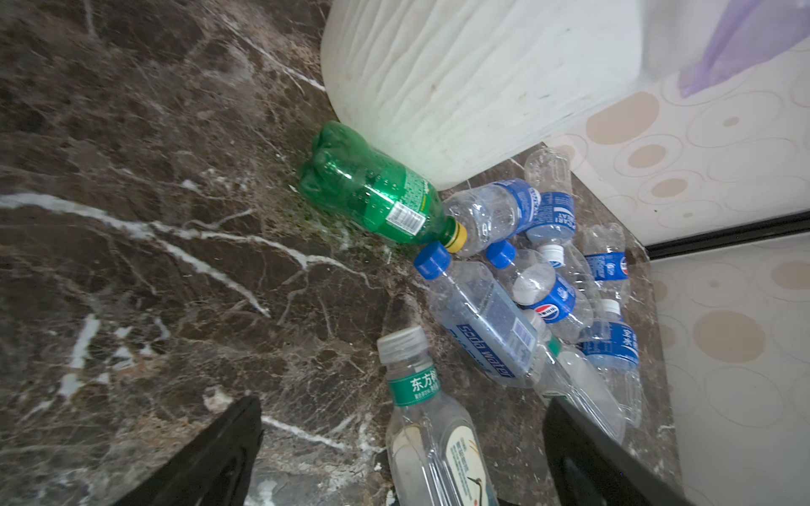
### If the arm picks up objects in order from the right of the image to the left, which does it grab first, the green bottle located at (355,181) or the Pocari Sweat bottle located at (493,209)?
the Pocari Sweat bottle

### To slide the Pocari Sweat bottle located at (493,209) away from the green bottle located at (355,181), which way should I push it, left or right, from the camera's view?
right

